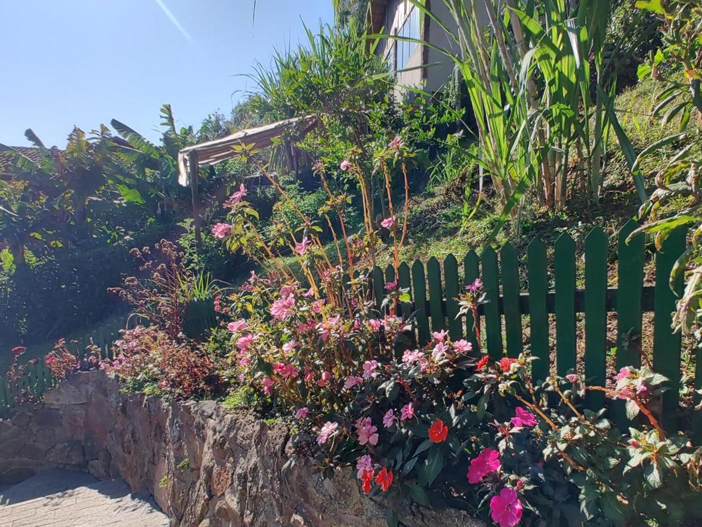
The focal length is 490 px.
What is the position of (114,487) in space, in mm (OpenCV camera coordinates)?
(-3006, 2894, 6416)

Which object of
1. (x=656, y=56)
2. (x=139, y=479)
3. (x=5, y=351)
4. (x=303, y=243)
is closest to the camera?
(x=656, y=56)

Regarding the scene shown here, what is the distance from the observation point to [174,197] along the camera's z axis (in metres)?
11.6

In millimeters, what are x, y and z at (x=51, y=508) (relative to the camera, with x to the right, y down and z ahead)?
(-3589, 2985, 6108)

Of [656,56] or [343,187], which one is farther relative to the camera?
[343,187]

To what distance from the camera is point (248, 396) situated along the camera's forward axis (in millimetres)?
3687

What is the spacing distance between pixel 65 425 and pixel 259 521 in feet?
19.8

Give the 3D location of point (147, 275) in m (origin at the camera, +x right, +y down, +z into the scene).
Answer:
(-3.92, 0.29, 10.10)

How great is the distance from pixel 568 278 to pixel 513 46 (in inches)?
83.1

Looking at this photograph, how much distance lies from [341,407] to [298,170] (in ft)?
39.8

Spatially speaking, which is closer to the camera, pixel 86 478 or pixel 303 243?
pixel 303 243

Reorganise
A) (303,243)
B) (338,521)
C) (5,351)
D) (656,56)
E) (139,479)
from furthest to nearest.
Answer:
(5,351) > (139,479) > (303,243) > (338,521) > (656,56)

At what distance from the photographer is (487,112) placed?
10.8 ft

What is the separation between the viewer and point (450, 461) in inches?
85.1

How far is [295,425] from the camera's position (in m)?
2.84

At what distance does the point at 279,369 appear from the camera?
288 centimetres

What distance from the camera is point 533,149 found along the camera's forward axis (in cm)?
301

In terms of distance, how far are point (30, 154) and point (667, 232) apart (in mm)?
18236

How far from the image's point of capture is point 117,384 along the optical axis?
21.1 feet

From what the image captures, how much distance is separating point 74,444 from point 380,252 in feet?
19.6

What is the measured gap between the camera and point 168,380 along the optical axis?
5.02 m

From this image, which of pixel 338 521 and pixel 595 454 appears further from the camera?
pixel 338 521

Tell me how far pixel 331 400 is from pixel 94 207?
1086 cm
